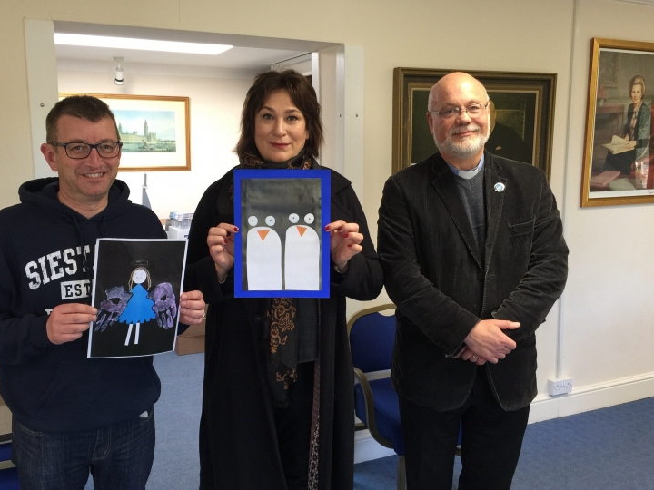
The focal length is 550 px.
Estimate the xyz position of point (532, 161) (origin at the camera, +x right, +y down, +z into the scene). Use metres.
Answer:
(1.17, -0.48, 3.17)

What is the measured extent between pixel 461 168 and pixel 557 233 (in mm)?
388

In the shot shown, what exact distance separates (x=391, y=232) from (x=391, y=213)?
0.22ft

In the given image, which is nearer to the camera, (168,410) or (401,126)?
(401,126)

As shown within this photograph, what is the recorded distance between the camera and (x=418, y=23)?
2.85m

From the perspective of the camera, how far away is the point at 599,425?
344cm

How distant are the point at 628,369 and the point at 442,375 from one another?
268cm

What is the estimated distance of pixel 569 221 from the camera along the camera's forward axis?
338 centimetres

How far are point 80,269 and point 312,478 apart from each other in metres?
0.87

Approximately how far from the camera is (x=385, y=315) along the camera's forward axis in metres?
2.88

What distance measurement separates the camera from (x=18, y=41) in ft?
7.05

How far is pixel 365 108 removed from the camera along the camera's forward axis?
279 centimetres

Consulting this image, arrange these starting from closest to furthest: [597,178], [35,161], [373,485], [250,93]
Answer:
[250,93] < [35,161] < [373,485] < [597,178]

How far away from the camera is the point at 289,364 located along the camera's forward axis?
4.94ft

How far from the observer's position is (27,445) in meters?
1.36

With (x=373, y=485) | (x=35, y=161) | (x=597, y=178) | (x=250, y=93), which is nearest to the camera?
(x=250, y=93)

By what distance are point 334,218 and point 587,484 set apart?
2.15 meters

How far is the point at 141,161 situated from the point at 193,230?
5.06m

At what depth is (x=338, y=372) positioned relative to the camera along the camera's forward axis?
5.25 feet

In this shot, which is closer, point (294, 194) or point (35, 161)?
point (294, 194)

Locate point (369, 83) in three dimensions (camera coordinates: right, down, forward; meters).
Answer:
(0.21, -0.81, 2.78)

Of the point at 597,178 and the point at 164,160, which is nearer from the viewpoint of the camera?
the point at 597,178

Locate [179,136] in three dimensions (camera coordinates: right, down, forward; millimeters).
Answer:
(-1748, -1285, 6471)
